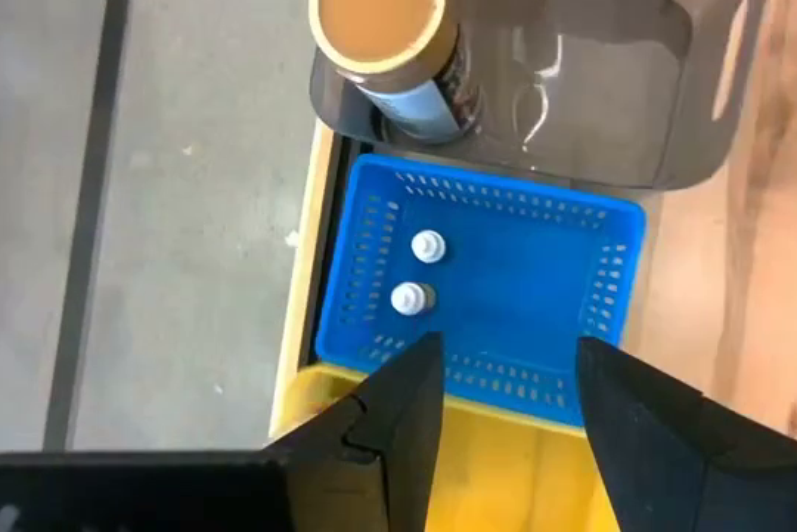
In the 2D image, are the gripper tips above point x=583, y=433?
Yes.

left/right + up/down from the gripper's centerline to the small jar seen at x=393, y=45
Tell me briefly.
4.1cm left and 7.5cm up, roughly.

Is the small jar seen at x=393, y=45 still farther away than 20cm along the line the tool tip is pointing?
no

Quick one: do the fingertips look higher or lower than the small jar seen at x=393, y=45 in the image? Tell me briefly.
The fingertips are lower in the image.

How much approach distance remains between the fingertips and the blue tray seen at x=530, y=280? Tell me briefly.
It's 18.0cm.

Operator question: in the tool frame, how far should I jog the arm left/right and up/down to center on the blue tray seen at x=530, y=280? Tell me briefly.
Move the gripper 2.8cm right and 5.1cm down.

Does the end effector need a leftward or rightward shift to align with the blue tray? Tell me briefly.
Hmm, right.

